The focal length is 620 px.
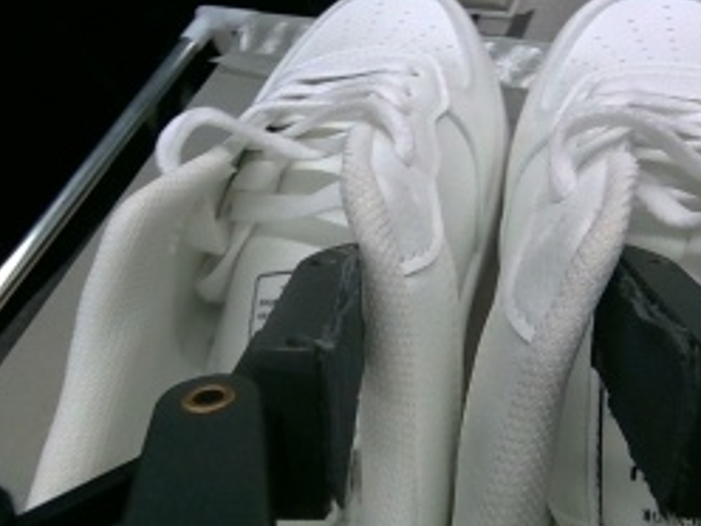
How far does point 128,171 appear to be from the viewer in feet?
1.09

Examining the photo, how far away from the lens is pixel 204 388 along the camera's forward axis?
0.239 feet

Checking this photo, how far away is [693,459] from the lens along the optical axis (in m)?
0.07

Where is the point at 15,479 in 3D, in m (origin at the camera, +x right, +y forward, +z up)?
(-0.113, 0.226, -0.074)

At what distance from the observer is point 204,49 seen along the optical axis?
13.70 inches

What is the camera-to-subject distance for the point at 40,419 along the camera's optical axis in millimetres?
238

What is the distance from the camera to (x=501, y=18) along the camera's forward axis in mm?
1558

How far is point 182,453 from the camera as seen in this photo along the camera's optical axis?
64 mm

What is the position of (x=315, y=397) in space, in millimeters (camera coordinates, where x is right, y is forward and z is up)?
(-4, 74, -16)

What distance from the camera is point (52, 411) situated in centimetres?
23.9

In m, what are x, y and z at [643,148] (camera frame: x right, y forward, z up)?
(0.065, 0.129, 0.025)

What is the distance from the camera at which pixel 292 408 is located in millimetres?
74
